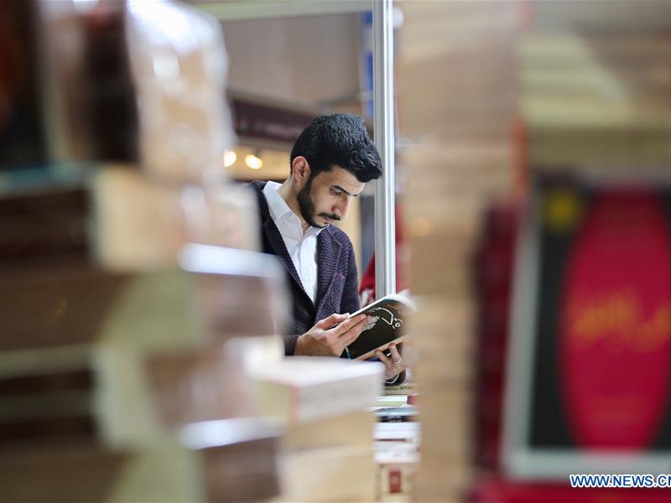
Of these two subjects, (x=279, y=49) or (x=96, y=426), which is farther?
(x=279, y=49)

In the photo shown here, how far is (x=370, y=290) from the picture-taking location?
4.44 m

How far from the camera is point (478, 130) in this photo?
37.1 inches

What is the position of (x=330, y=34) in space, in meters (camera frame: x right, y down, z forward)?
(-0.03, -1.30, 5.06)

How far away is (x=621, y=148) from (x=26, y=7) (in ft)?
2.07

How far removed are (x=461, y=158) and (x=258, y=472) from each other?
17.4 inches

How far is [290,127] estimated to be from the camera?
4923 mm

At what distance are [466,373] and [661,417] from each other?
0.20 m

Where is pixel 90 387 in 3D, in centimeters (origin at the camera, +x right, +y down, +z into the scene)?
(-25, 14, 85)

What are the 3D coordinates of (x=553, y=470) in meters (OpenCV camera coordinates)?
(0.21, 0.21, 0.82)

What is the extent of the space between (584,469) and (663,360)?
132mm

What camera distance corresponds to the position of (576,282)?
2.70ft

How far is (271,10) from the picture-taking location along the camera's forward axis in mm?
4469

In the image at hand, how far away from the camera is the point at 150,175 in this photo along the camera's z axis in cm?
92

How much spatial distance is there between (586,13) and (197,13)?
0.48 m

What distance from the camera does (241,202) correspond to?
105cm

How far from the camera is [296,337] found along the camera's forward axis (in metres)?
2.94

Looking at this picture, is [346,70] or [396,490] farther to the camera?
[346,70]

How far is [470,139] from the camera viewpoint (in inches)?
37.3

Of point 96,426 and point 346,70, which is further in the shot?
point 346,70

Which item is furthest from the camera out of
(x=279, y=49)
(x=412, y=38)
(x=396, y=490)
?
(x=279, y=49)

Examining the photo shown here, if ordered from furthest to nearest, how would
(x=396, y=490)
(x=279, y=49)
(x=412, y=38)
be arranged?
(x=279, y=49)
(x=396, y=490)
(x=412, y=38)

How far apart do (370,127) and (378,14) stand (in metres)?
0.57
